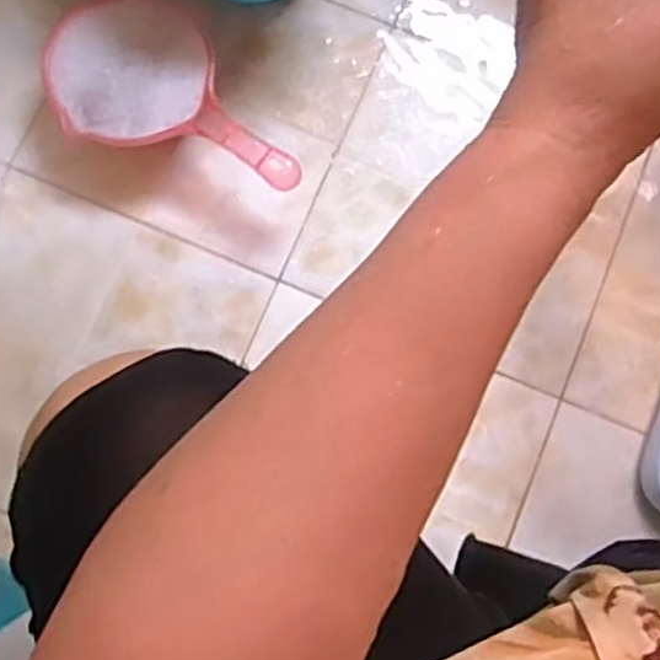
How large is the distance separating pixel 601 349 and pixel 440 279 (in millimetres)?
591

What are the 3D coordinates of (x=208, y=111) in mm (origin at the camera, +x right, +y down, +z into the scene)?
(-114, -206, 725)

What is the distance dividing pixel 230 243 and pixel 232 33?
0.228 m

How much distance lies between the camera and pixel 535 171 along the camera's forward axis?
0.208m

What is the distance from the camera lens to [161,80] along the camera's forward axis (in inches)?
28.93

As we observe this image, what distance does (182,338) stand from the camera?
77.3 cm

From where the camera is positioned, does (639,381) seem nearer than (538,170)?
No

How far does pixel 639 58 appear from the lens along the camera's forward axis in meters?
0.197

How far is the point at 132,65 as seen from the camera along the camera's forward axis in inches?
29.09

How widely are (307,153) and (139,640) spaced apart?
0.646m

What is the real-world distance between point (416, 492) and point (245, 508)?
0.172ft

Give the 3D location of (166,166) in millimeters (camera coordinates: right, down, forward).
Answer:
(-165, -167, 792)

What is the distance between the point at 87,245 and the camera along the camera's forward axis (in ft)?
2.600

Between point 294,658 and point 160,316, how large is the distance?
602mm

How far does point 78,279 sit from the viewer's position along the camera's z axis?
2.587 feet

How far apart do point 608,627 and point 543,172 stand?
16.9 centimetres

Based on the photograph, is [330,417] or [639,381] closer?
[330,417]

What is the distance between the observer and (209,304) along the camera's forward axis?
0.779m

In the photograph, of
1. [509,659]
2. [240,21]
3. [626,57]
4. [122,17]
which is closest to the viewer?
[626,57]

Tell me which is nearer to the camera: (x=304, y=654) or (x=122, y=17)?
(x=304, y=654)

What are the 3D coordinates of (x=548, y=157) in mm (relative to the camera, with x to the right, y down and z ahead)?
(59, -47, 207)

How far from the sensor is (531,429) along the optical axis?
0.765 meters

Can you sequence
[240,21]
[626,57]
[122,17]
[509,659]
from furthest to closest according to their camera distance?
[240,21], [122,17], [509,659], [626,57]
